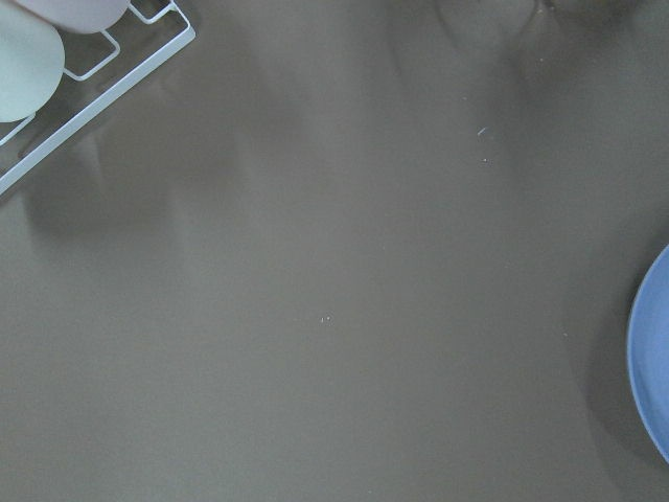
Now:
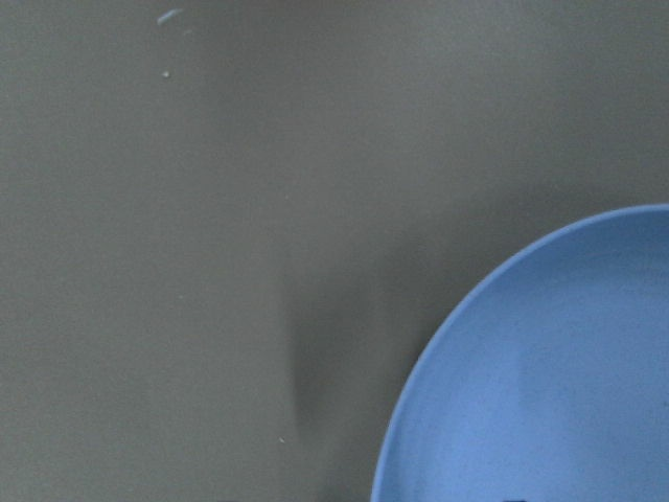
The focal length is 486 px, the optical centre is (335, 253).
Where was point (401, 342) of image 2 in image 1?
[622, 279]
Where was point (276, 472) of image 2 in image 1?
[565, 348]
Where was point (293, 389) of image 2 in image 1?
[568, 306]
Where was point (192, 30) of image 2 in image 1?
[494, 134]
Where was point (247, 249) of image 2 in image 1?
[536, 238]
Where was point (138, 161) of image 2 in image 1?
[477, 201]
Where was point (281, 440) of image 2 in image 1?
[566, 332]
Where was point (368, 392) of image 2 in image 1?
[608, 306]
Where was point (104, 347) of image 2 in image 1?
[473, 291]
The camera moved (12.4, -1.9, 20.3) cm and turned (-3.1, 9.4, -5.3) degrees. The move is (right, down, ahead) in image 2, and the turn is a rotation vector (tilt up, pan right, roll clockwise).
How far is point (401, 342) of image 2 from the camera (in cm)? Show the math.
Match in image 1: (622, 279)
Lens distortion: small
Without the rotation = (622, 279) rotated by (3.1, -9.4, 5.3) degrees = (521, 272)
Shift in x = 521 − 401 = 120 px
Pixels from centre = 521 − 335 = 186 px
Depth = (focal length × move right − pixels from centre × move ahead) ÷ shift = (486 × 12.4 − 186 × 20.3) ÷ 120 = (6026.4 − 3775.8) ÷ 120 = 2250.6 ÷ 120 = 18.8 cm
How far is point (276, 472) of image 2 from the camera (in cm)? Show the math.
Match in image 1: (565, 348)
Lens distortion: small
Without the rotation = (565, 348) rotated by (3.1, -9.4, 5.3) degrees = (464, 332)
Shift in x = 464 − 276 = 188 px
Pixels from centre = 464 − 335 = 129 px
Depth = (focal length × move right − pixels from centre × move ahead) ÷ shift = (486 × 12.4 − 129 × 20.3) ÷ 188 = (6026.4 − 2618.7) ÷ 188 = 3407.7 ÷ 188 = 18.1 cm
